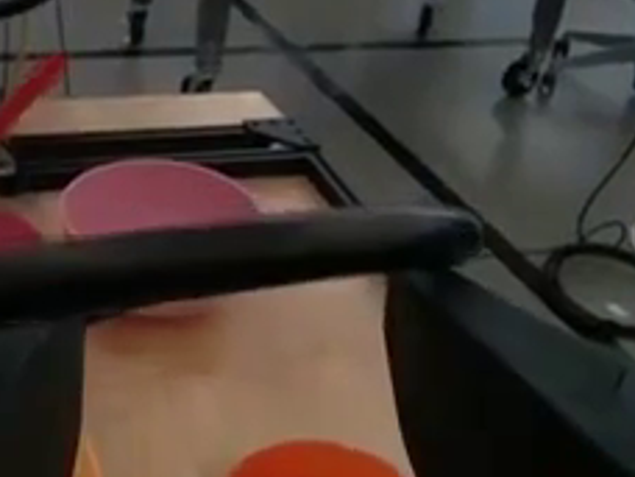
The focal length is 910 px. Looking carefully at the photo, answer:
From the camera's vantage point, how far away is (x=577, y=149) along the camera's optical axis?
115.19 inches

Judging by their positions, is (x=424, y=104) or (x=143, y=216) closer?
(x=143, y=216)

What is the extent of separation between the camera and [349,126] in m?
2.849

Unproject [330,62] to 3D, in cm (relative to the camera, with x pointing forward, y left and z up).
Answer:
(327.2, -3.7, 62.8)

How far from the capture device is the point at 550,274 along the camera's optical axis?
7.412ft

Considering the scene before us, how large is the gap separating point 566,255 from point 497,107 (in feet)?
3.048

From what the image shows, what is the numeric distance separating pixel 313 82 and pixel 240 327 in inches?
98.46

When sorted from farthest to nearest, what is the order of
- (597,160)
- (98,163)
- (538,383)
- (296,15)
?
1. (296,15)
2. (597,160)
3. (98,163)
4. (538,383)

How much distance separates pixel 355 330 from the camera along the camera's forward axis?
2.316ft

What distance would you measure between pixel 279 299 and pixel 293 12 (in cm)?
312.7

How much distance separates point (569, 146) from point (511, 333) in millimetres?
2961

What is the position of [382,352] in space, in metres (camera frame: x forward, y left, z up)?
(0.690, -0.043, -0.081)

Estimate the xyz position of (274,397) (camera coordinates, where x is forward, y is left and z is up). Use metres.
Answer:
(0.627, 0.032, -0.105)

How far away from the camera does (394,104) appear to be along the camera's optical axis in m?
3.037

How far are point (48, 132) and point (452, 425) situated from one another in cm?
82.1

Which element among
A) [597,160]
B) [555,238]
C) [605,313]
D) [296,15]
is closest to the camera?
[605,313]

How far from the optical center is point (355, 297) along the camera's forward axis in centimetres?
74.4

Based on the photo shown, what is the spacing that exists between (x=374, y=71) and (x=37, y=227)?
262.0cm

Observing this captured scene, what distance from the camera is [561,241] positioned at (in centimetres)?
243.7

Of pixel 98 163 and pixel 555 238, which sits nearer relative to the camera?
pixel 98 163

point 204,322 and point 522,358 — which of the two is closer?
point 522,358

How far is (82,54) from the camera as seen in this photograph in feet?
9.680

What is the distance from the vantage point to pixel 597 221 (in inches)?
100.28
